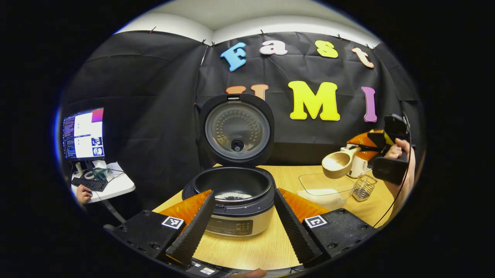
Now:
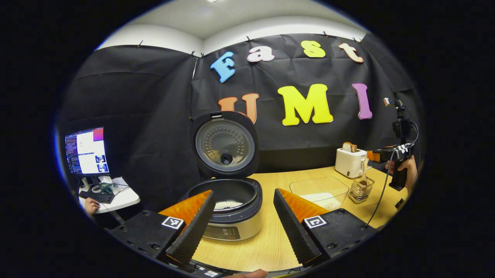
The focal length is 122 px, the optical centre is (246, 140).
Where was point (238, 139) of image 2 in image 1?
[252, 125]
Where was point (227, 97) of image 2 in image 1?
[236, 86]
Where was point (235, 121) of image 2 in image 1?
[252, 105]
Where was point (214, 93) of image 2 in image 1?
[223, 81]
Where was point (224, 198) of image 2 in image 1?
[233, 188]
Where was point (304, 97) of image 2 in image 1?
[314, 93]
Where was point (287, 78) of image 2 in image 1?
[298, 73]
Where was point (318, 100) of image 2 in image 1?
[327, 97]
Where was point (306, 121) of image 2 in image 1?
[314, 117]
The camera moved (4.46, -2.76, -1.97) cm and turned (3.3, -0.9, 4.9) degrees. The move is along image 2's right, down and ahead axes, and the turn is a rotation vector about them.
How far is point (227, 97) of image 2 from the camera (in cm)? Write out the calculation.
Match in image 1: (236, 86)
Lens distortion: too large to triangulate
Depth by eye ≈ 88.5 cm
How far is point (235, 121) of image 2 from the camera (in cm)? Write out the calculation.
Match in image 1: (252, 105)
Lens distortion: too large to triangulate
Depth by eye ≈ 33.0 cm
